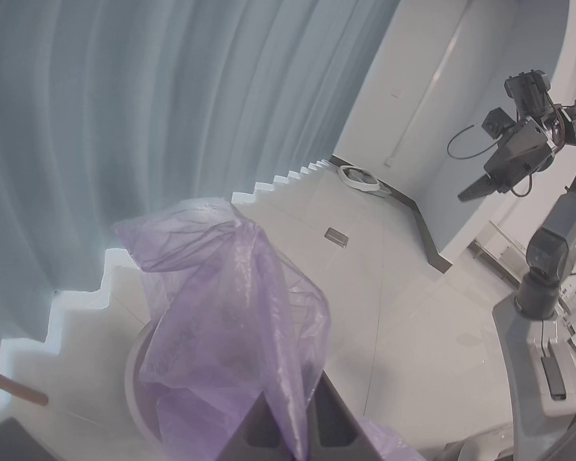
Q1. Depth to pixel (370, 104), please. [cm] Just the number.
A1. 178.1

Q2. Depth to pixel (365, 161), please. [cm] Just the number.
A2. 206.3

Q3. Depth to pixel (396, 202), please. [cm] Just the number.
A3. 195.9

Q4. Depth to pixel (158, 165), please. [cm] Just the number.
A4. 53.0

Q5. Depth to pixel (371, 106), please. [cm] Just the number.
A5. 178.9

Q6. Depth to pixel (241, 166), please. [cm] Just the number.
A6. 87.6

